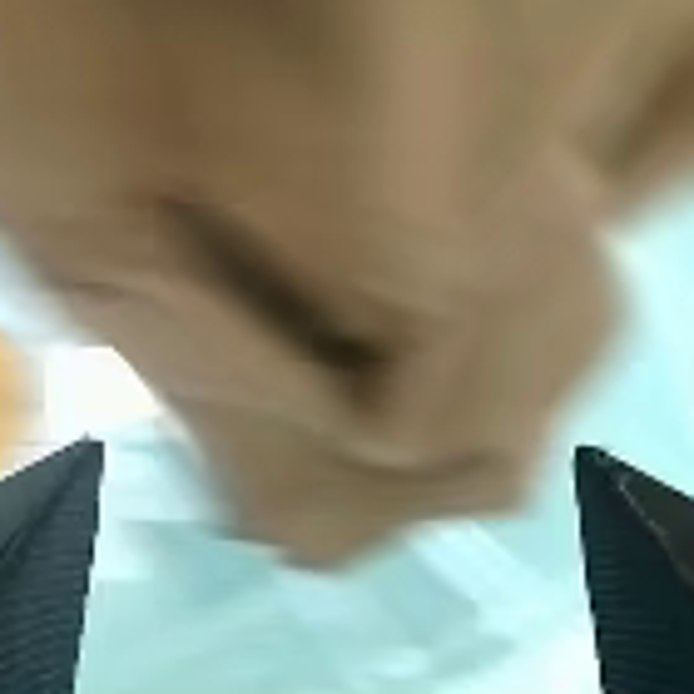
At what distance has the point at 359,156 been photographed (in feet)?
0.807

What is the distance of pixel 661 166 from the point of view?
1.001ft

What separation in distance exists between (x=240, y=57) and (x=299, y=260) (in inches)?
1.87

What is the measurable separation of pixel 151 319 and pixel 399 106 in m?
0.068

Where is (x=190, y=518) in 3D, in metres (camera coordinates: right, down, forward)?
(-0.034, 0.037, 0.262)

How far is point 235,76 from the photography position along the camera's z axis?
0.220 meters

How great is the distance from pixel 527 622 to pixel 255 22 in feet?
0.711

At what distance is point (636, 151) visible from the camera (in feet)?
0.974

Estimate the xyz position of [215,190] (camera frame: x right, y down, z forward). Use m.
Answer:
(-0.025, -0.030, 0.229)

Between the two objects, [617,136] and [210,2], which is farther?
[617,136]

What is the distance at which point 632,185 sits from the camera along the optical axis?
302mm

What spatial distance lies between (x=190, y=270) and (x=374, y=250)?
0.150ft

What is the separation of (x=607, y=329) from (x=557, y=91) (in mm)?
78

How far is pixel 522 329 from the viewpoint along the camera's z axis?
0.301 meters

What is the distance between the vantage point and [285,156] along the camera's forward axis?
0.770ft

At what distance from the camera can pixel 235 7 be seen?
21.4cm

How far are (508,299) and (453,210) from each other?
3.4 centimetres

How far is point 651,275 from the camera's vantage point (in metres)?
0.324

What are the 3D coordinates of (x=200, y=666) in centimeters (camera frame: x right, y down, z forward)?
(-3.4, 7.5, 28.4)

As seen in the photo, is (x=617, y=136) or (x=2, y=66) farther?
(x=617, y=136)
